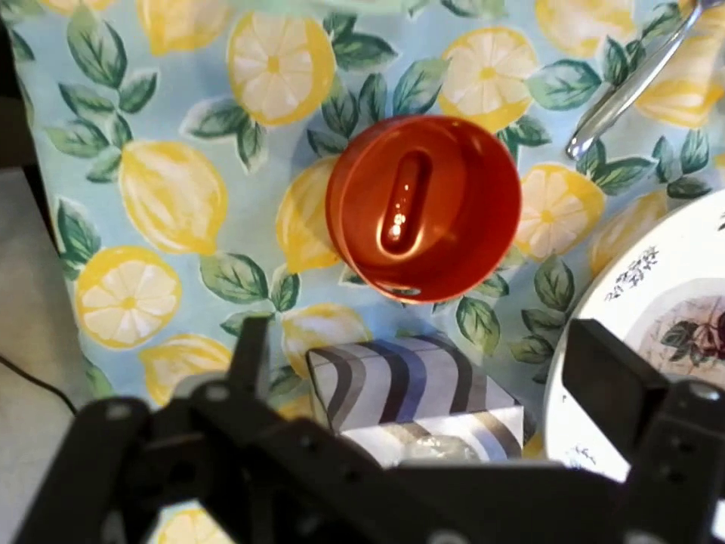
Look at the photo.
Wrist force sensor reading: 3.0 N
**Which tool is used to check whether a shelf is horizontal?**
A spirit level

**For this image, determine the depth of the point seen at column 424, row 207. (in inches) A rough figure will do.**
16in

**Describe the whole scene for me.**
A black gripper reaches over a table covered with a light blue cloth printed with lemons and leaves. A round red container sits near the middle, with a wavy-striped box below it. A decorated white plate and part of a metal utensil are on the right.

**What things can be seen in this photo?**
There is a round red container, a box with wavy stripes, a white plate with a floral design, a shiny metal utensil, a patterned tablecloth and a black gripper.

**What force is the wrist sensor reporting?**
The wrist sensor is reporting a force of 3.0 N.

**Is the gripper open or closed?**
The gripper is open, with its two black jaws spread apart.

